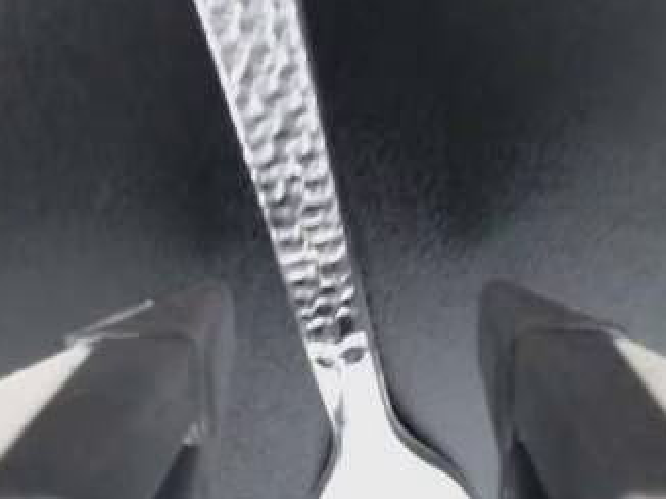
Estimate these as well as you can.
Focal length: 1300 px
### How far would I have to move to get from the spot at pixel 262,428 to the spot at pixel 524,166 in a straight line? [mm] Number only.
47

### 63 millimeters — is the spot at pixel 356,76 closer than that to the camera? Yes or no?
No.

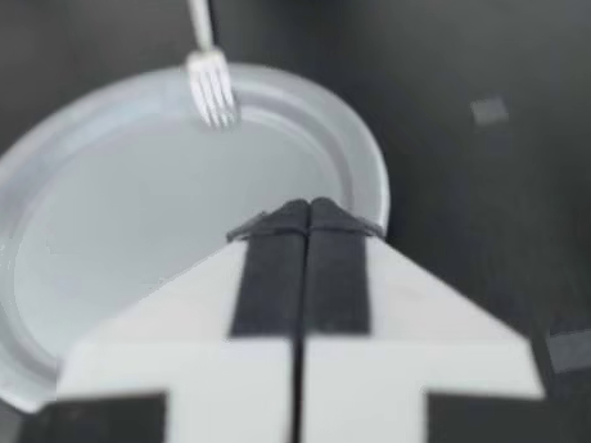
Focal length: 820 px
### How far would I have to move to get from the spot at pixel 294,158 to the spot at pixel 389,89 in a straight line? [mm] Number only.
85

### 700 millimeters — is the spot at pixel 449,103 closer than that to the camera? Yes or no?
Yes.

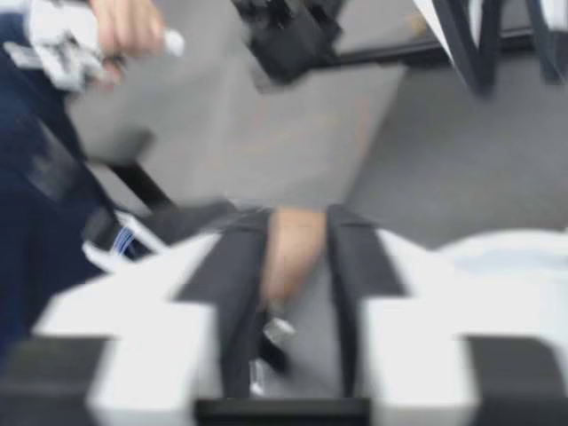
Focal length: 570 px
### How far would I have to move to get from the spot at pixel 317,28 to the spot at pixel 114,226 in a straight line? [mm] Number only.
535

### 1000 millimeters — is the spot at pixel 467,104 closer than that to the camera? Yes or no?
Yes.

